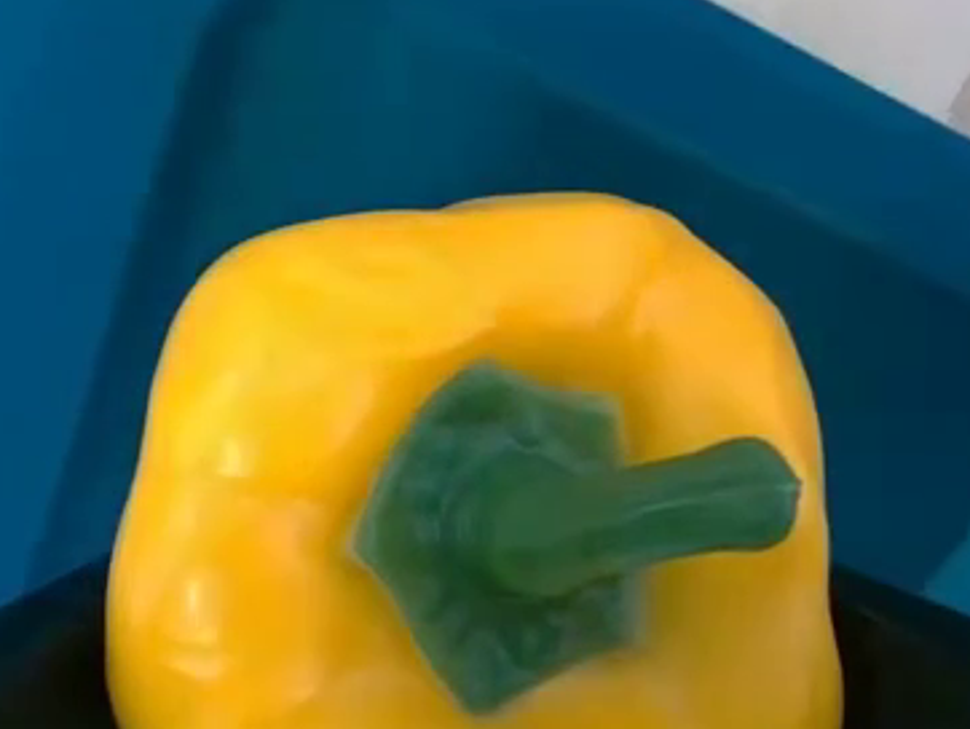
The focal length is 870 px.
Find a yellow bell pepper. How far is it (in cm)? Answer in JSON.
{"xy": [475, 532], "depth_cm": 7.0}
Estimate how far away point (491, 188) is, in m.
0.147
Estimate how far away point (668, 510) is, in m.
0.064
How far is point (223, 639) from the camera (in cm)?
7.3
